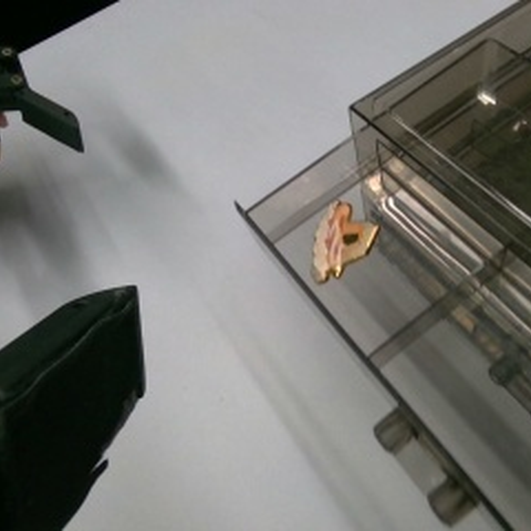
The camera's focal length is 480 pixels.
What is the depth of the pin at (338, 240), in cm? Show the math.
Real span ≈ 2.7 cm
Opposite edges: (313, 272), (355, 221)
Span in the image = √((355 − 313)² + (272 − 221)²) = 66 px
Depth = focal length × real span ÷ span in the image = 480 × 2.7 ÷ 66 = 19.6 cm
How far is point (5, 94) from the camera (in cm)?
27.3
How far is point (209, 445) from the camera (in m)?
0.243
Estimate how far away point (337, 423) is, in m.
0.237
